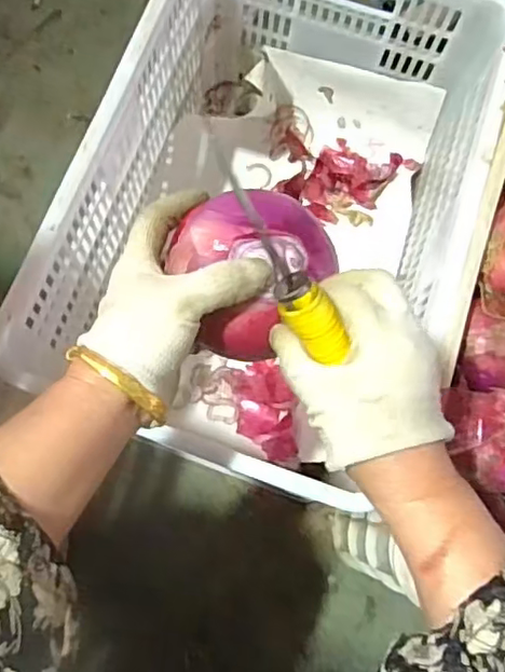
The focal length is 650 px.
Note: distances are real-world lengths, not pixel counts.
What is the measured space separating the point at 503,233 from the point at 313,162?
34.6 cm

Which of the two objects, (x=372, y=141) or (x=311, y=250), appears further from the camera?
(x=372, y=141)

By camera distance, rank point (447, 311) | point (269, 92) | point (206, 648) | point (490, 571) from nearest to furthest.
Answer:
1. point (490, 571)
2. point (447, 311)
3. point (206, 648)
4. point (269, 92)

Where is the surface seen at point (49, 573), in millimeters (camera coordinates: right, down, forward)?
(-90, 103, 290)

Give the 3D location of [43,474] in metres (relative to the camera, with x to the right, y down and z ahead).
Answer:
(-0.101, 0.066, 0.314)

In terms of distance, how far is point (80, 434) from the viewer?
0.324 metres

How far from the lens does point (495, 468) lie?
1.718 ft

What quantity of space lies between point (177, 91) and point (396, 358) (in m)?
0.551

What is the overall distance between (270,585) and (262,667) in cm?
8.4

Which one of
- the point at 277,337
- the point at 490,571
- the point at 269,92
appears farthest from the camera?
the point at 269,92

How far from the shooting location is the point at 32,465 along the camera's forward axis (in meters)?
0.312

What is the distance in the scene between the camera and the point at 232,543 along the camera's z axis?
0.786 m

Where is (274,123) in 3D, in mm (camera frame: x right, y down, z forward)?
(29, -290, 863)

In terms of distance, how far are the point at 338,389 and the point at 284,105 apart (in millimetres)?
618

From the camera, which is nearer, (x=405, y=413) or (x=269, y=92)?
(x=405, y=413)

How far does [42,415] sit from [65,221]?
282 mm

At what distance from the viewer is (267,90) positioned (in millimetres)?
840

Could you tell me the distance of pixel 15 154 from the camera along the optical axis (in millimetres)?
877

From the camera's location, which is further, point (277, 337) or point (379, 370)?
point (277, 337)

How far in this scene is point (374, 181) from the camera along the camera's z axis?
0.856m

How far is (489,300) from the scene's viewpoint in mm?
590

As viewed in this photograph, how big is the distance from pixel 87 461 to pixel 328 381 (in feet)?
0.426

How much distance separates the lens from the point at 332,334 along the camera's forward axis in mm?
344
